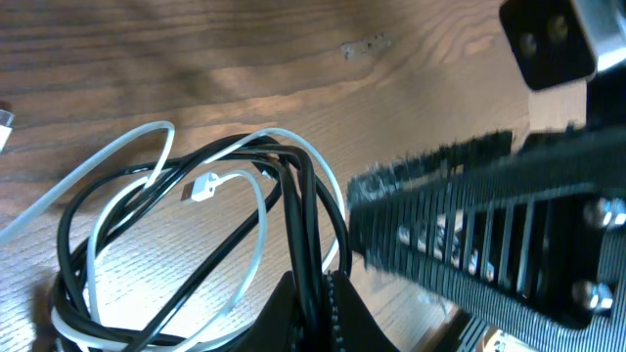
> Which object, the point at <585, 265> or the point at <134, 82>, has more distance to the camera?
point at <134, 82>
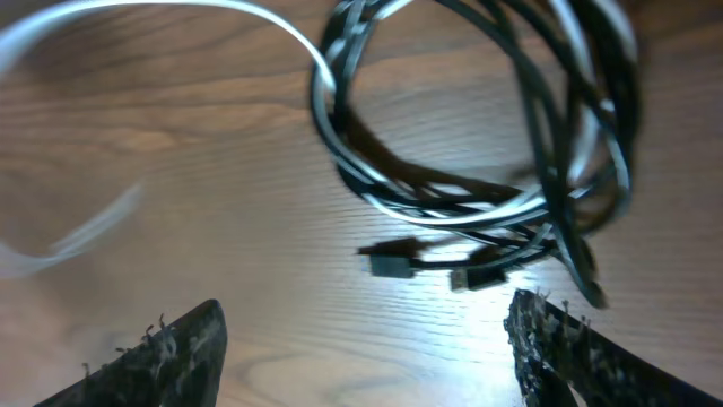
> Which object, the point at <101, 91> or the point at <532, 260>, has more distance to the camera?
point at <101, 91>
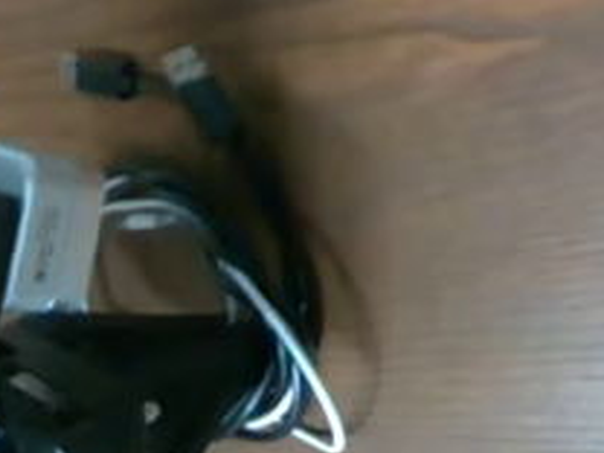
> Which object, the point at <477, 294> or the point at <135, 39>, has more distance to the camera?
point at <135, 39>
